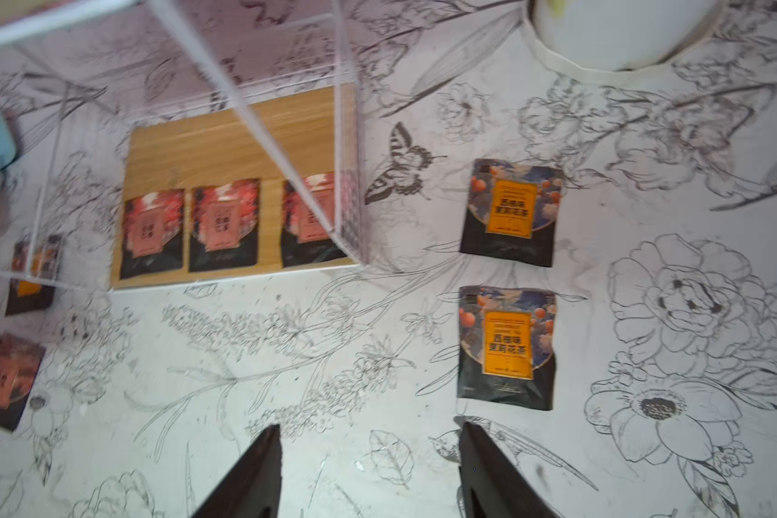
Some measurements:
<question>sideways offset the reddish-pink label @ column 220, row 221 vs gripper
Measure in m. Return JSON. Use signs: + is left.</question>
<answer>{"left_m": 0.160}</answer>
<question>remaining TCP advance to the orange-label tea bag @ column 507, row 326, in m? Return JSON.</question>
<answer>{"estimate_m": 0.150}</answer>
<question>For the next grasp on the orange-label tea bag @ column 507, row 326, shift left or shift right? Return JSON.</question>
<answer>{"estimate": "right"}</answer>
